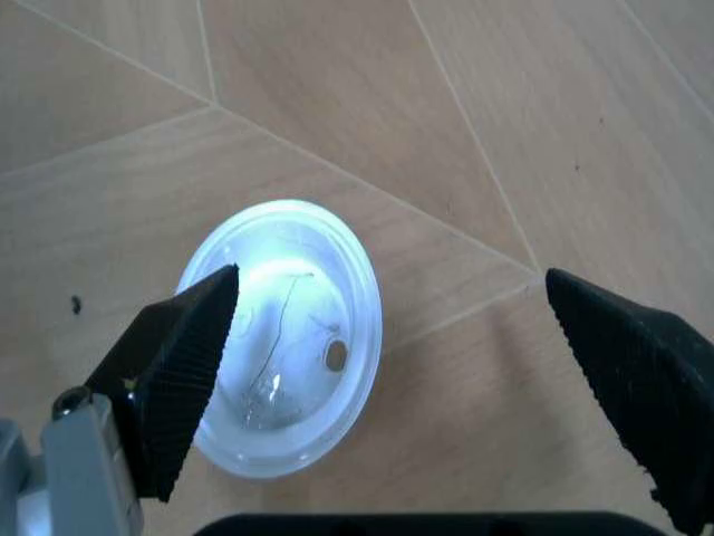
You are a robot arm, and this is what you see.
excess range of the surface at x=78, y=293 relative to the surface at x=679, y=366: 11.2 centimetres.
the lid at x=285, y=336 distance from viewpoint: 16.5 centimetres.
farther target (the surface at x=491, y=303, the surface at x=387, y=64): The surface at x=387, y=64.
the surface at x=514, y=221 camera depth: 19.6 centimetres.
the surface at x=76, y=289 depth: 18.7 centimetres.
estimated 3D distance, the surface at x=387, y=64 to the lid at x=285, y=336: 15.3 centimetres.
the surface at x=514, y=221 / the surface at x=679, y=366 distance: 12.9 centimetres.
